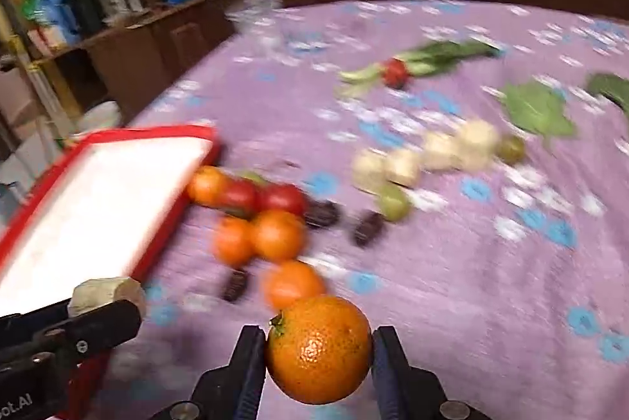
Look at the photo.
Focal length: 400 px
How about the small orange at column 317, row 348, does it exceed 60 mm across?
No.
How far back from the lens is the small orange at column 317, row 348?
Close to 4.3 in.
